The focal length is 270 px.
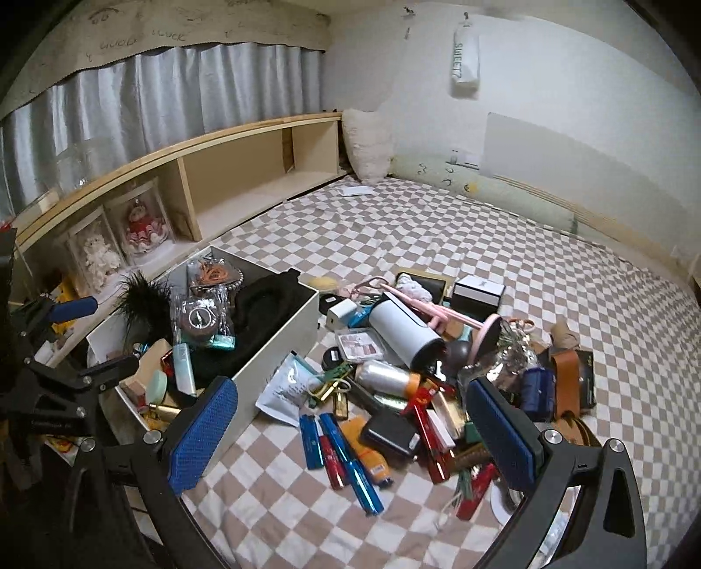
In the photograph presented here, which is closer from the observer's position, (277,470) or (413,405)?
(277,470)

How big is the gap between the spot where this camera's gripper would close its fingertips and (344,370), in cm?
26.4

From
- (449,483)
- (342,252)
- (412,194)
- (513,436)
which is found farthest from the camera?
(412,194)

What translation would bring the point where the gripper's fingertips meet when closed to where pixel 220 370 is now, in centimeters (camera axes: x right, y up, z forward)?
(-15.9, -4.5, 16.0)

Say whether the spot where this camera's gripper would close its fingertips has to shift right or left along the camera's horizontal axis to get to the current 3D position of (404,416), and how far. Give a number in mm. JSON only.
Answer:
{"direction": "right", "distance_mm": 70}

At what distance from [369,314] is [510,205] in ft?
2.94

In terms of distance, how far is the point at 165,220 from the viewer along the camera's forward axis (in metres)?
0.59

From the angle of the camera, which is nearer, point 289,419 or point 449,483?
point 449,483

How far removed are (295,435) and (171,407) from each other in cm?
16.9

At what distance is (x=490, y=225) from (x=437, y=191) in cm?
31.5

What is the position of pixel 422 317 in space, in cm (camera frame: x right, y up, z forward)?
(12.0, -2.7, 46.0)

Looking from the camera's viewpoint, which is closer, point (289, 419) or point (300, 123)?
point (289, 419)

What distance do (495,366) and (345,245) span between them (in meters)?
0.49

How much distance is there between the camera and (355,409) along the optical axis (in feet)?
1.22

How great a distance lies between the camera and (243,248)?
662mm

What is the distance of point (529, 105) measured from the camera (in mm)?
725

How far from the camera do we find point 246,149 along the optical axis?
88.6 centimetres

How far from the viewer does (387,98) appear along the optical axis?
1032 millimetres

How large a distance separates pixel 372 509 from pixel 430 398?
0.17m

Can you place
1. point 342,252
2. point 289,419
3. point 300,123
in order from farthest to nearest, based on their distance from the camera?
point 300,123 → point 342,252 → point 289,419

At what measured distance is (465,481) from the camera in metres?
0.27

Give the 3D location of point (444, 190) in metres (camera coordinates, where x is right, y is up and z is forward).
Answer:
(0.397, 0.483, 1.056)

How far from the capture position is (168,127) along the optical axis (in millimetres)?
605

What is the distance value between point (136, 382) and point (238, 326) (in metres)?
0.17

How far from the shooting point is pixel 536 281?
0.60 m

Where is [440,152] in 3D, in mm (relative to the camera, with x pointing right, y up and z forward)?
(413, 703, 1087)

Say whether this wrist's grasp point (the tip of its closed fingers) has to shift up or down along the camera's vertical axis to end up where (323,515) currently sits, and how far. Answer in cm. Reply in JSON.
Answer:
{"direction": "down", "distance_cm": 21.6}
